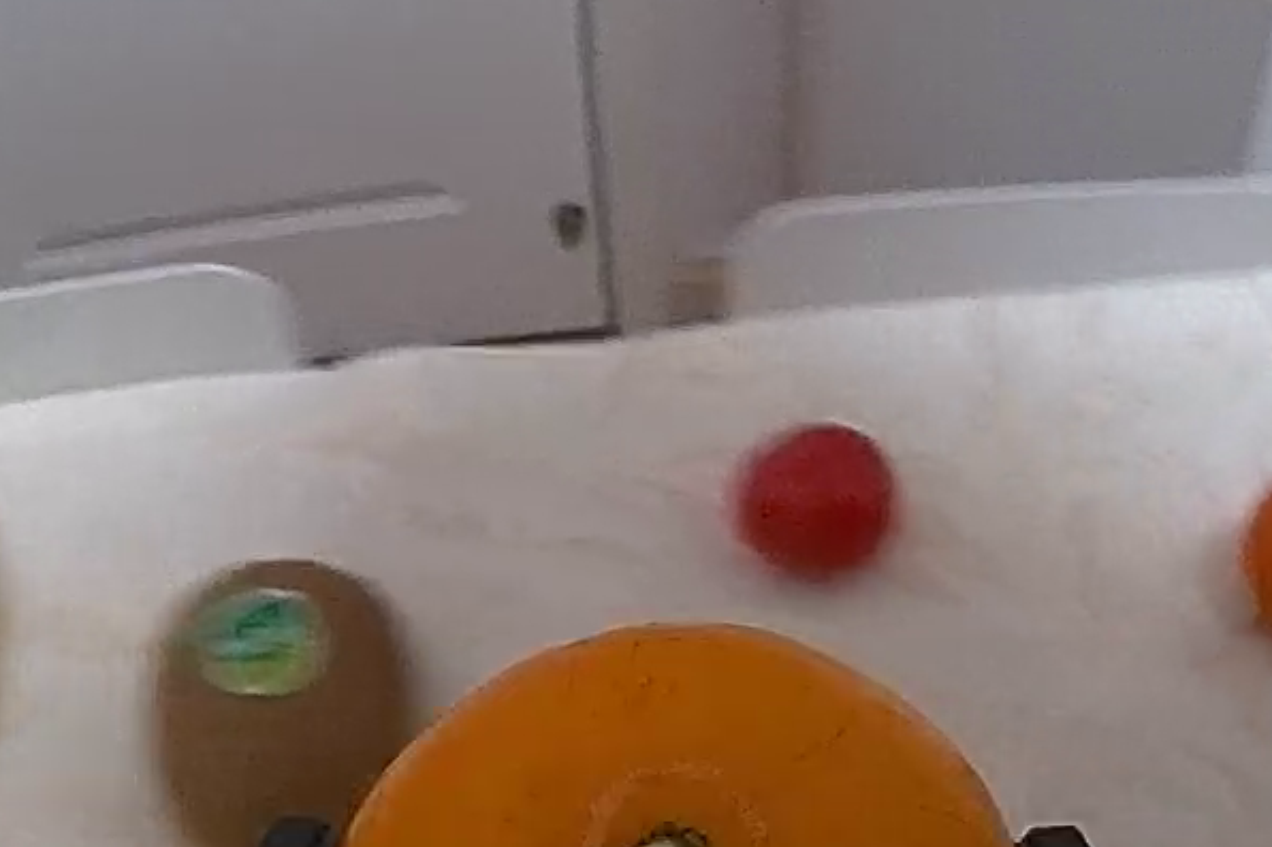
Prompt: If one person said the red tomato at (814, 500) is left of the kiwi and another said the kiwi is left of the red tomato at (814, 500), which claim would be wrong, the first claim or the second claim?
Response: the first claim

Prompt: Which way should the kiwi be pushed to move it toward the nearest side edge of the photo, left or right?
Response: left

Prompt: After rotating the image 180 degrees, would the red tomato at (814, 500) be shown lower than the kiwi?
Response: yes

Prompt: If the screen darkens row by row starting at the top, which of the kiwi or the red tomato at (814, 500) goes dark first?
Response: the red tomato

